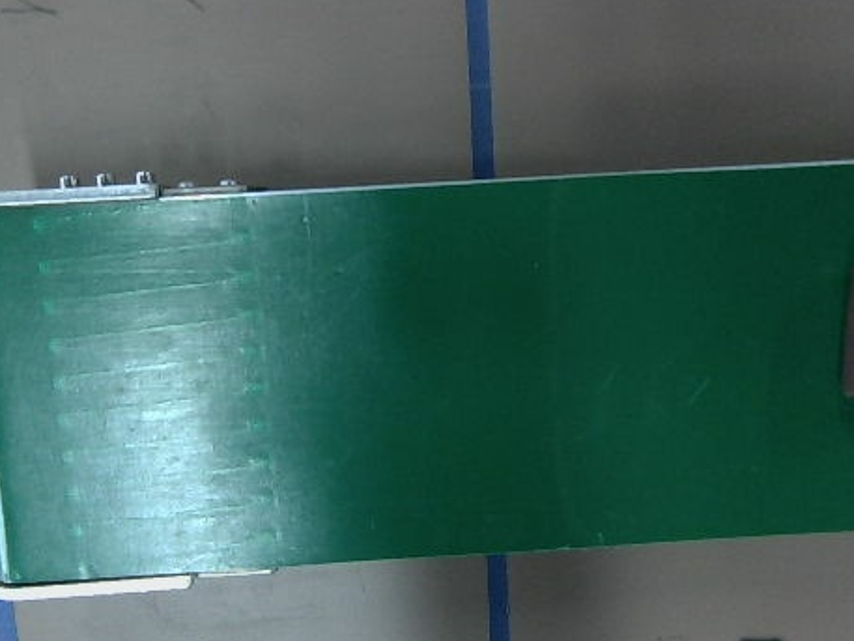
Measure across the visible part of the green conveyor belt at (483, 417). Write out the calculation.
True size ≈ 14.8 cm
Edges: (471, 183), (491, 553)
Size in pixels = sqrt((491 - 471)^2 + (553 - 183)^2) = 371 px
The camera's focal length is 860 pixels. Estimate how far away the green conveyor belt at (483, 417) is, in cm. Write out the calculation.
Depth = focal length * true size / size in pixels = 860 * 14.8 / 371 = 34.3 cm
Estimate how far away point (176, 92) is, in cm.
38.7
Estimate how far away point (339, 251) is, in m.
0.334
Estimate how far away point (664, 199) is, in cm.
33.5
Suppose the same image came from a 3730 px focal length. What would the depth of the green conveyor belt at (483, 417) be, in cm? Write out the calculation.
Depth = focal length * true size / size in pixels = 3730 * 14.8 / 371 = 148.8 cm
